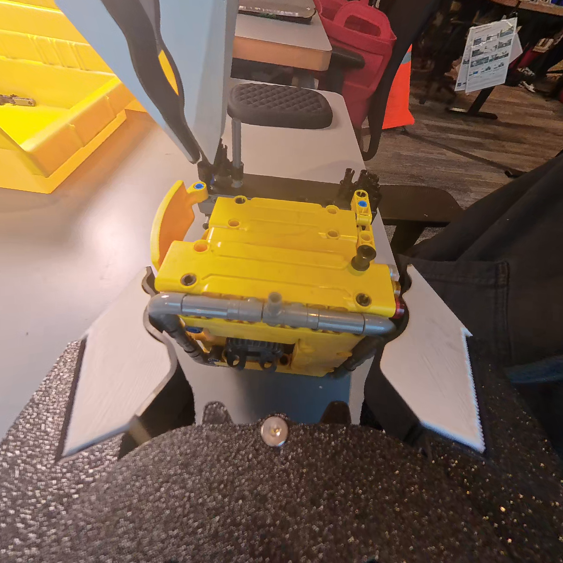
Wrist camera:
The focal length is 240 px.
Q1. How far does the surface at (x=501, y=492) lie from the point of view of this shot?
A1. 4.7 cm.

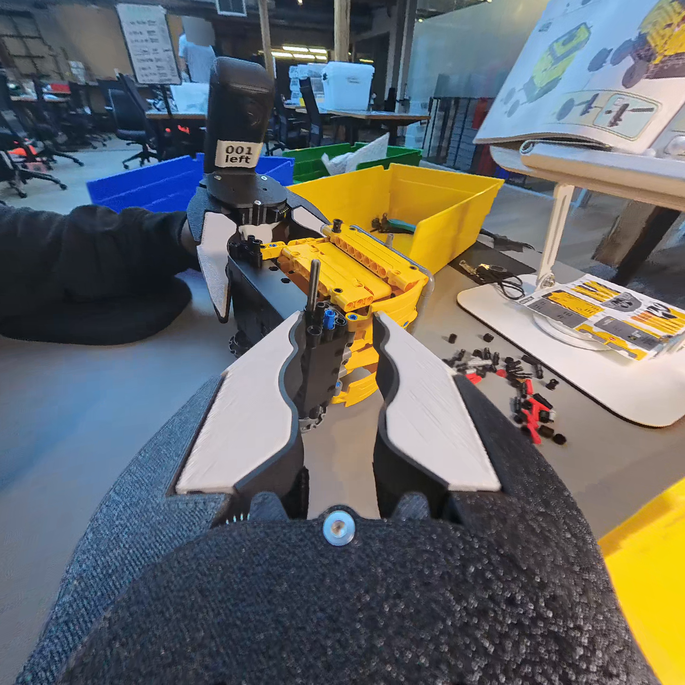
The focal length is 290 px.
Q2. How far does the surface at (x=359, y=530) lie from the point of view of this shot?
A2. 5.2 cm.

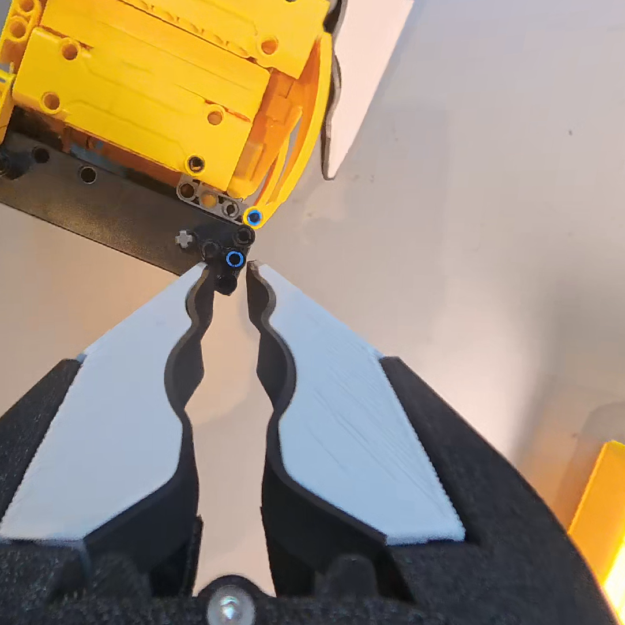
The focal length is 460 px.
Q3. How far does the surface at (x=94, y=486) lie from the point of view of this shot?
A3. 6.5 cm.

